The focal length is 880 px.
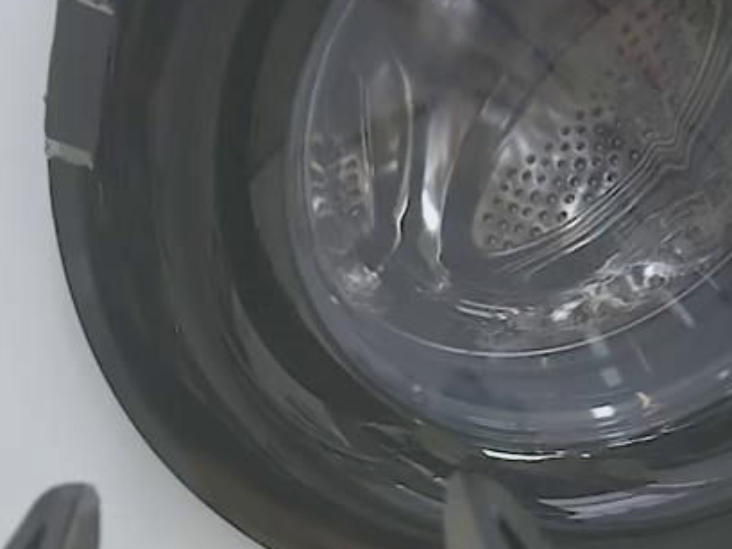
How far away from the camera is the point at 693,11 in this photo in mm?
475

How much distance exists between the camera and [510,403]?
21.35 inches

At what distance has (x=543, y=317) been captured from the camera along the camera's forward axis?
0.54 meters

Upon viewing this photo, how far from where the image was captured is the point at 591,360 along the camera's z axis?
0.55m

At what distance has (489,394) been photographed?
1.773 ft
